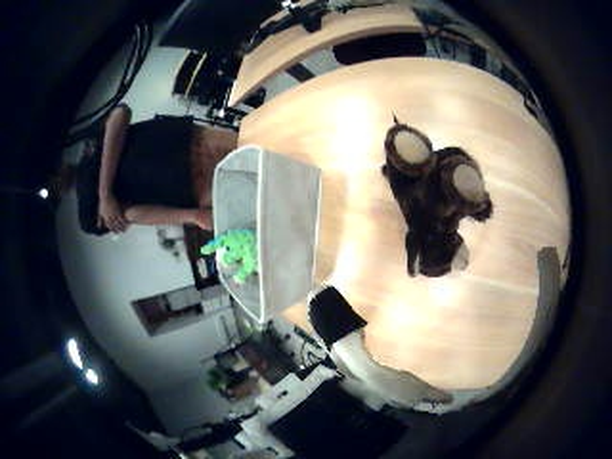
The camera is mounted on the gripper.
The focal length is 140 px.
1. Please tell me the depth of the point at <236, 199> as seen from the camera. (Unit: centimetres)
38.9 centimetres
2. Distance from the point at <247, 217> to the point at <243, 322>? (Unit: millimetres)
3482 millimetres
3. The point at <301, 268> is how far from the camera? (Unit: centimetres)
31.1 centimetres
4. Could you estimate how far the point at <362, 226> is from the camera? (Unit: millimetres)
270 millimetres
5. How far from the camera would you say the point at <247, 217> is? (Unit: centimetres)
42.6 centimetres
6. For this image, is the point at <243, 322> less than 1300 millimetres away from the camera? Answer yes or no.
no
